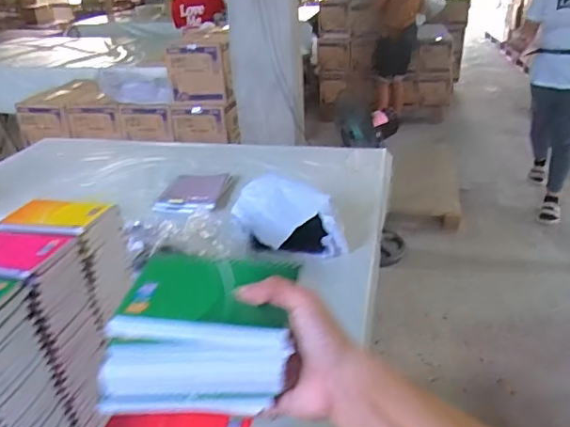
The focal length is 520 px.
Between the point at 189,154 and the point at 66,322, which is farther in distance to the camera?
the point at 189,154

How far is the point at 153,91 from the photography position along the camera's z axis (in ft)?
8.623

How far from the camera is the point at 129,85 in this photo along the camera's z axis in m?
2.609

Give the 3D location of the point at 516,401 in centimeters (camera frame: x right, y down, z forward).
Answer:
(75.6, 61.2, 169.0)

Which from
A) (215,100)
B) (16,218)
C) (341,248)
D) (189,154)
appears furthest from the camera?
(215,100)

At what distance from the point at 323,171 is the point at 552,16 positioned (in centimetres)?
167.4

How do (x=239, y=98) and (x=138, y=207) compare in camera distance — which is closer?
(x=138, y=207)

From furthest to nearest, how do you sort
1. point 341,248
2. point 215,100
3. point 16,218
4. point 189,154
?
point 215,100, point 189,154, point 341,248, point 16,218

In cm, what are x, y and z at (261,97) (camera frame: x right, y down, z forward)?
(-9.8, -47.8, 215.6)

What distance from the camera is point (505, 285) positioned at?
2153mm

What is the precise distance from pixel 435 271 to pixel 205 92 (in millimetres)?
1313

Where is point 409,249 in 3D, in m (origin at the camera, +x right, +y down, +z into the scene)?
(0.599, 0.174, 2.503)

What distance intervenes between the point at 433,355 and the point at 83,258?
1.566m

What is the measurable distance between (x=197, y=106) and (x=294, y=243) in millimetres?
1471

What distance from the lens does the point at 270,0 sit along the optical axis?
1.952m

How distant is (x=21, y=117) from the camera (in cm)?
251.7

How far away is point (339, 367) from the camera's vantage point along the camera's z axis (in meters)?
0.349

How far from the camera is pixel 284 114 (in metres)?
2.160

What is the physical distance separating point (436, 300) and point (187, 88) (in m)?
1.456

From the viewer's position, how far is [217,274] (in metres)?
0.419

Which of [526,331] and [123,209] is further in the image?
[526,331]

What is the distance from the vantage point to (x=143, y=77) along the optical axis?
8.655 ft

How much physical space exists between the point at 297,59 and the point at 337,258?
137.2 cm
